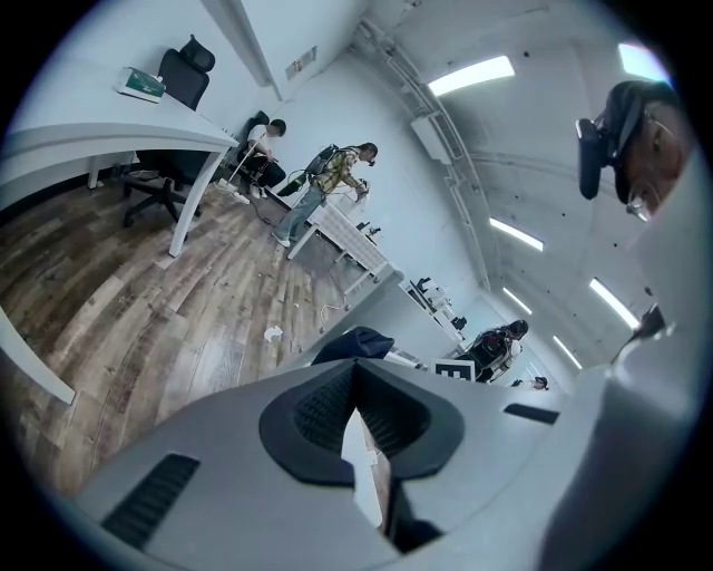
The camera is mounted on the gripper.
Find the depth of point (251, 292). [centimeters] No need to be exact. approx. 105 centimeters
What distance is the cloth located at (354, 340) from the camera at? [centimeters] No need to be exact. approx. 22 centimeters
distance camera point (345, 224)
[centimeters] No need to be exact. approx. 167 centimeters
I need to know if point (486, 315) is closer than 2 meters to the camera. no
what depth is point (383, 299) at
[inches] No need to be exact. approx. 10 inches
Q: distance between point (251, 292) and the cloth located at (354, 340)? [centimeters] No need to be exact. approx. 109 centimeters
